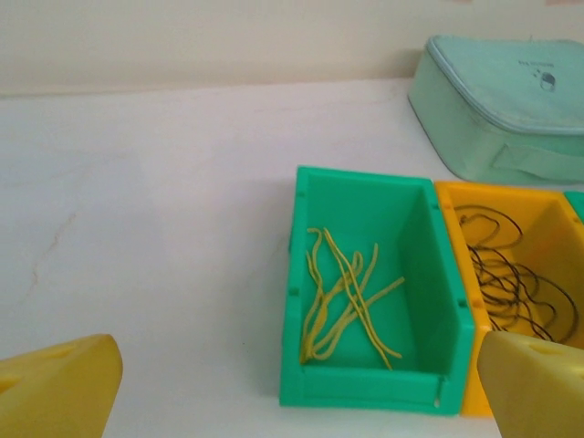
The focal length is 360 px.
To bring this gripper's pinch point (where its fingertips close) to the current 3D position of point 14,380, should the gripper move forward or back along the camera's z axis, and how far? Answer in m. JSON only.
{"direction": "back", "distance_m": 0.023}

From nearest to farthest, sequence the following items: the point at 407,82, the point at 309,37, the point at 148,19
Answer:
1. the point at 148,19
2. the point at 309,37
3. the point at 407,82

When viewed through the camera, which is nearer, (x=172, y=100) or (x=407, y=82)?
(x=172, y=100)

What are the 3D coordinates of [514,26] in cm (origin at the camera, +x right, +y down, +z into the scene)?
(36.4, -31.6, 58.3)

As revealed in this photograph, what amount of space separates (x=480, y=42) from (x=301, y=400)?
1.692 ft

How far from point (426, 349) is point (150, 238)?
26.1 centimetres

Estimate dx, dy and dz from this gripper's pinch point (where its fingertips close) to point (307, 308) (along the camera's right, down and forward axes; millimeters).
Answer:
(12, 42, 212)

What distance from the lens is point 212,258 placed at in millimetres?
334

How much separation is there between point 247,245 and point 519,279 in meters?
0.260

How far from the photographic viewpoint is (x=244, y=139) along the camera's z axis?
0.455m

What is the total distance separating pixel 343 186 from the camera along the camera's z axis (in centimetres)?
31.3

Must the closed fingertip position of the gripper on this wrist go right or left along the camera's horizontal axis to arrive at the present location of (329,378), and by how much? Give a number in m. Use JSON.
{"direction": "right", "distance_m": 0.023}

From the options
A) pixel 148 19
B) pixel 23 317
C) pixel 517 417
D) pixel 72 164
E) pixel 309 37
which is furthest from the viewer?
pixel 309 37

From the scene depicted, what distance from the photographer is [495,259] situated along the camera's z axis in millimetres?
350

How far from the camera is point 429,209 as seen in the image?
293mm

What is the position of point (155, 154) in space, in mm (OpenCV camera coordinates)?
(-161, -75, 421)

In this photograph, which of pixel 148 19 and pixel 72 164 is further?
pixel 148 19

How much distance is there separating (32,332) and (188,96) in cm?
35.3

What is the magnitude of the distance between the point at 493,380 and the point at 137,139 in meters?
0.445

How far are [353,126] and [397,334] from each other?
0.972ft

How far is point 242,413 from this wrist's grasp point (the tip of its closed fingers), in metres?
0.193

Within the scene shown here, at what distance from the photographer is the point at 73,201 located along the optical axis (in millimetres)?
365

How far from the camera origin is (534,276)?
12.90 inches

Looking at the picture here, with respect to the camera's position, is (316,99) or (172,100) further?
(316,99)

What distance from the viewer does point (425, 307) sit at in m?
0.278

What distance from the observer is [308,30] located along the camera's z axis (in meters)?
0.519

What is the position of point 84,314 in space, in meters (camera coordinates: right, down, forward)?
(-0.169, 0.078, 0.289)
